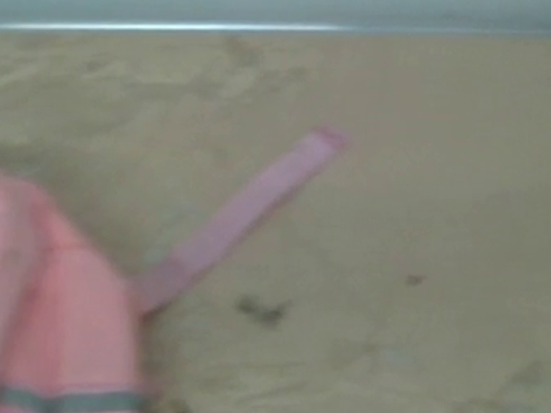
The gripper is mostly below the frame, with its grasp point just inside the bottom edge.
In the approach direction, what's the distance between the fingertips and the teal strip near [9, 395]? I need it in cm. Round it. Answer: The teal strip near [9, 395] lies ahead of the gripper tips, along the gripper axis, by 14 cm.
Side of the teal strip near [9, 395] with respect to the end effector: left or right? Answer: From the hand's current position, the teal strip near [9, 395] is to the left.
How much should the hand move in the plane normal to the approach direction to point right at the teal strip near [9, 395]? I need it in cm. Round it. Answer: The alignment correction needed for the teal strip near [9, 395] in the end effector's frame is 14 cm left and 15 cm down.
